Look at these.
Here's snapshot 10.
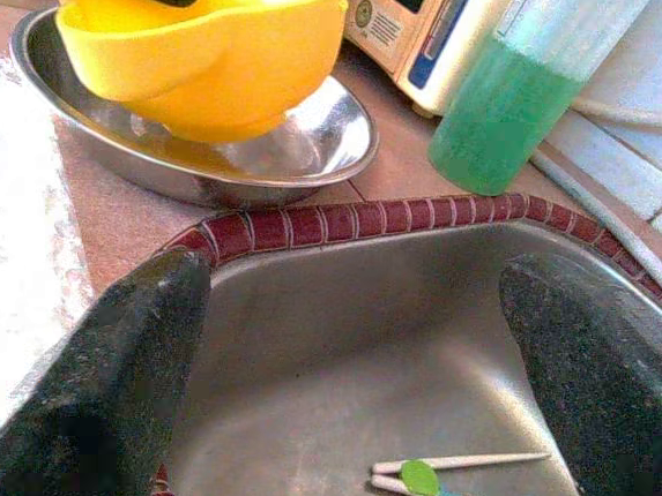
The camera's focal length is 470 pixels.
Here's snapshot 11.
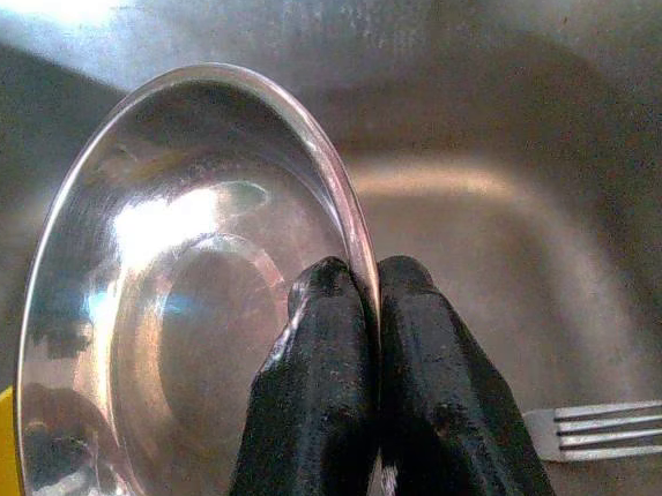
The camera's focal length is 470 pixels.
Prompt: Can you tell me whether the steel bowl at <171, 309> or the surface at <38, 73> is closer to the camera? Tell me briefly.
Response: I'd say the steel bowl at <171, 309>.

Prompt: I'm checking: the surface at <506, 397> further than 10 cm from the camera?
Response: Nope.

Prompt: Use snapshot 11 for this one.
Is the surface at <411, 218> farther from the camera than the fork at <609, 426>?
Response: Yep.

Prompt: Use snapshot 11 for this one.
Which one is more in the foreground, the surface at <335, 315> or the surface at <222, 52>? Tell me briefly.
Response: The surface at <335, 315> is the nearer one.

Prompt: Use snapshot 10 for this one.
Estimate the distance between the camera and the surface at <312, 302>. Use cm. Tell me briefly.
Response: That's 25.0 cm.

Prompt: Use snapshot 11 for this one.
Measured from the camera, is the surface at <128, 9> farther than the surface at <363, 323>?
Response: Yep.

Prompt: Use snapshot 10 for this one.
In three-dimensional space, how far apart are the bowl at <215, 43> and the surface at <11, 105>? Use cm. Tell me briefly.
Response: About 9.2 cm apart.

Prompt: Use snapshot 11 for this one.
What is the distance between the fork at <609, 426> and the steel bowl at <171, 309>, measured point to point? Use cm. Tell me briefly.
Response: Around 19.1 cm, point to point.

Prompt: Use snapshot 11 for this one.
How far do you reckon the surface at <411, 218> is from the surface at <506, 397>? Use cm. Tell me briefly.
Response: ~24.3 cm

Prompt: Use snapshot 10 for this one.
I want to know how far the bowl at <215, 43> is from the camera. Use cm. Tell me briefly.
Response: Roughly 14.3 cm from the viewpoint.

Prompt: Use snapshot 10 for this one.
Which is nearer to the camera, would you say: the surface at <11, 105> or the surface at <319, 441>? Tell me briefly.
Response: The surface at <11, 105> is the nearer one.

